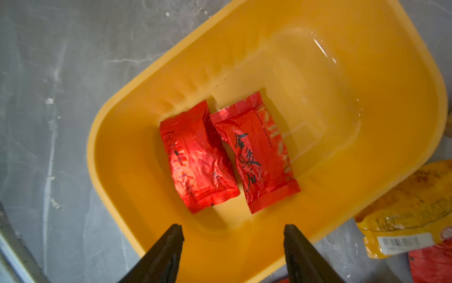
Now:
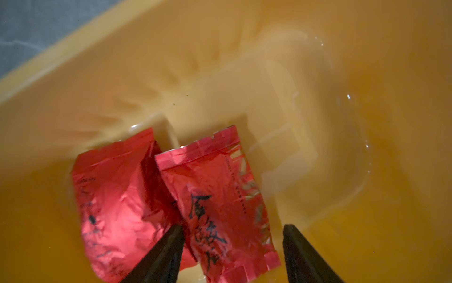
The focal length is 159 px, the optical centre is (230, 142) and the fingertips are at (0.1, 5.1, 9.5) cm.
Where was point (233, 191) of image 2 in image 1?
[262, 132]
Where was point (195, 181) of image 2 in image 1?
[237, 126]
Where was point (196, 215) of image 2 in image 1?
[239, 146]
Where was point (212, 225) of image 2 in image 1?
[250, 152]
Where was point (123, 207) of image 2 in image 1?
[194, 144]
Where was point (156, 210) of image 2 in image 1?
[213, 147]
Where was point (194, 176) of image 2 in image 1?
[236, 124]
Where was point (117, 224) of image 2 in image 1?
[190, 155]
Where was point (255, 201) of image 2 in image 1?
[277, 138]
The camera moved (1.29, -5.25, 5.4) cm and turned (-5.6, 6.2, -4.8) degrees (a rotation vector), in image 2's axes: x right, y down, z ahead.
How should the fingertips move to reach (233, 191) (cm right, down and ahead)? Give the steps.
Same point in image 1: (262, 132)
Lens distortion: small
With the camera's turn undone = (262, 132) rotated by (5.6, -6.2, 4.8) degrees = (246, 119)
Parallax in y = 119 - 191 = -72 px
Pixels from centre = 119 - 142 = -23 px
Depth = (focal length * move down - pixels from centre * move ahead) / parallax = (159 * (-5.25) - (-23) * 5.4) / (-72) = (-834.75 - (-124.2)) / (-72) = -710.55 / (-72) = 9.9 cm
Right of the camera = (x - centre x) * depth / focal length = (233 - 230) * 9.9 / 159 = 0.2 cm
Down from the camera = (y - centre y) * depth / focal length = (191 - 142) * 9.9 / 159 = 3.1 cm
From the fingertips = (right, down, depth) - fingertips = (0.2, 3.1, 9.9) - (0.1, 5.1, 9.5) = (0.1, -2.0, 0.4) cm
Between the fingers? no
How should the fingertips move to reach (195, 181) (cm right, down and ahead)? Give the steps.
Same point in image 1: (237, 126)
Lens distortion: small
With the camera's turn undone = (237, 126) rotated by (5.6, -6.2, 4.8) degrees = (222, 110)
Parallax in y = 110 - 181 = -71 px
Pixels from centre = 110 - 142 = -32 px
Depth = (focal length * move down - pixels from centre * move ahead) / parallax = (159 * (-5.25) - (-32) * 5.4) / (-71) = (-834.75 - (-172.8)) / (-71) = -661.95 / (-71) = 9.3 cm
Right of the camera ~ -2.0 cm
Down from the camera ~ 2.1 cm
From the fingertips = (right, down, depth) - fingertips = (-2.0, 2.1, 9.3) - (0.1, 5.1, 9.5) = (-2.1, -3.0, -0.2) cm
Between the fingers? no
